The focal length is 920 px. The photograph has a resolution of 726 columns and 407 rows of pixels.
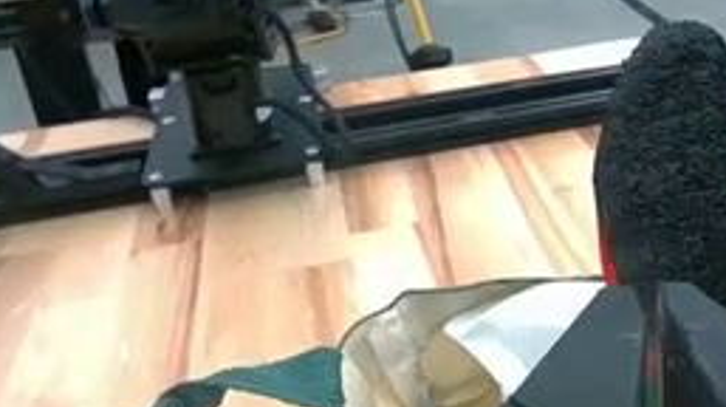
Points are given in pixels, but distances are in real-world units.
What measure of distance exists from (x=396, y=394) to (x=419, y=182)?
400 mm

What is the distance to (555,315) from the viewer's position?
0.22 metres

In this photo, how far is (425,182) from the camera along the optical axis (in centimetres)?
66.0

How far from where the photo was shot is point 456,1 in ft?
13.05

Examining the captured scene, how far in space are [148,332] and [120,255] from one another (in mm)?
101

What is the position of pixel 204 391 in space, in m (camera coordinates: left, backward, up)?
(0.038, -0.248, -0.047)

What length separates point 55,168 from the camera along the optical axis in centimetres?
71.2

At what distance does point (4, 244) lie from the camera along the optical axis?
67.5 cm

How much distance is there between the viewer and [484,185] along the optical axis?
64.6 centimetres

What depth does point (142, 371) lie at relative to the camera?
519 mm

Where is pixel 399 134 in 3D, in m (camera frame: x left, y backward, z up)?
(-0.031, -0.706, 0.053)

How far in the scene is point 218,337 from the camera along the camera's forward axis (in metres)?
0.53

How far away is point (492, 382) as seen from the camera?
25.9cm

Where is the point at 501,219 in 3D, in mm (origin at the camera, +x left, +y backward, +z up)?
(-93, -599, -10)

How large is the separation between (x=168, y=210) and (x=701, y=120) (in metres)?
0.55
